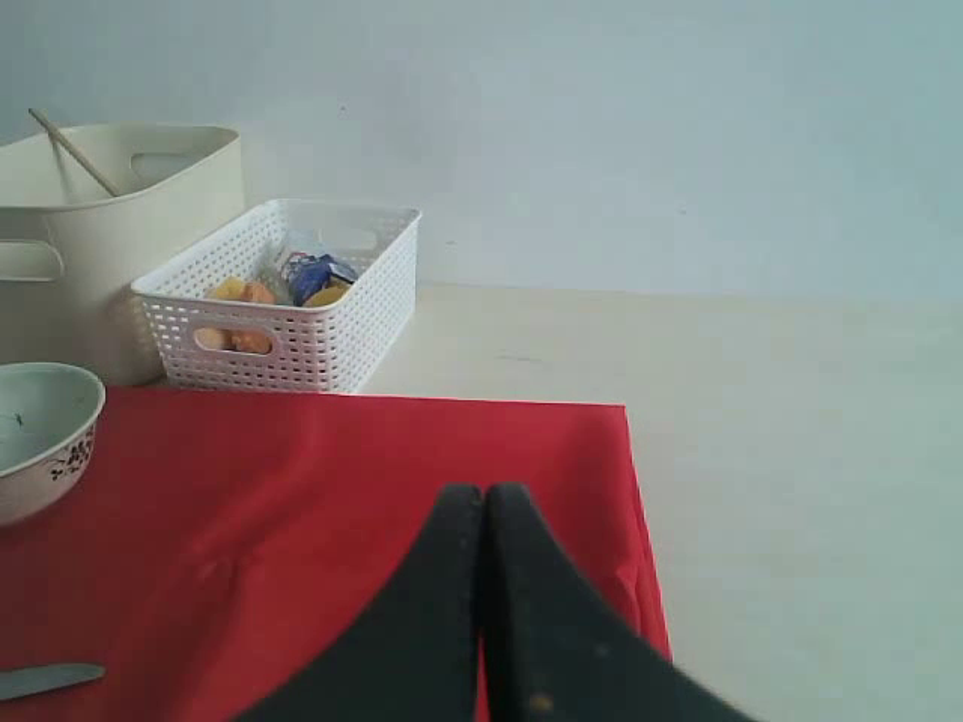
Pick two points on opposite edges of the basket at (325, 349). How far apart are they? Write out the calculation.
True size ≈ 21.7 cm
Opposite edges: (133, 288), (414, 302)
Apparent size = √((414 − 133)² + (302 − 288)²) = 281 px
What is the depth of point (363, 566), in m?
0.377
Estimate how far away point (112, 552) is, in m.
0.384
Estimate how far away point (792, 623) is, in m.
0.355
